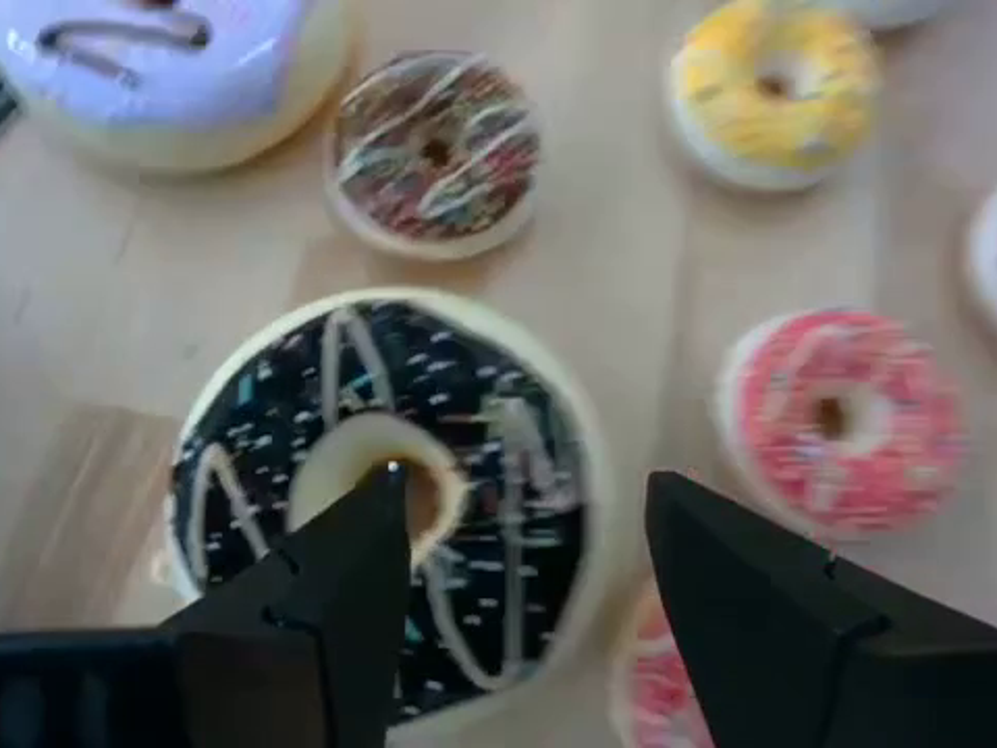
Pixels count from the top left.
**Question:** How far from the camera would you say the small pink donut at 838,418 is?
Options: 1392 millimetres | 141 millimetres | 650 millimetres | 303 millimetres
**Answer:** 141 millimetres

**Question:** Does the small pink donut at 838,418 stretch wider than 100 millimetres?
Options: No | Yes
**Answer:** No

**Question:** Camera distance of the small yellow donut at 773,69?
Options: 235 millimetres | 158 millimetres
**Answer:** 158 millimetres

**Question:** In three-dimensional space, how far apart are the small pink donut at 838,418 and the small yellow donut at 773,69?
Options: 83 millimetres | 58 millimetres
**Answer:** 83 millimetres

